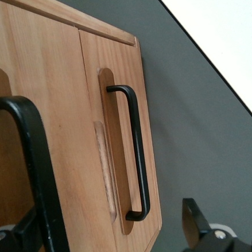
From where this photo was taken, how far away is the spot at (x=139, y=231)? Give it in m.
Roughly 0.320 metres from the viewpoint.
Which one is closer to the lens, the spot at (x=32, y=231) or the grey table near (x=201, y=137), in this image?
It's the spot at (x=32, y=231).
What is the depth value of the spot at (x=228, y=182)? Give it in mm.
I'd say 345 millimetres.
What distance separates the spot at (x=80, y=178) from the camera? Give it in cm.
About 20.7 centimetres from the camera.
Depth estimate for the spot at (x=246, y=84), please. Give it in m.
The depth is 0.307 metres.
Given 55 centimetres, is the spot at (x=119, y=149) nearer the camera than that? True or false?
True.
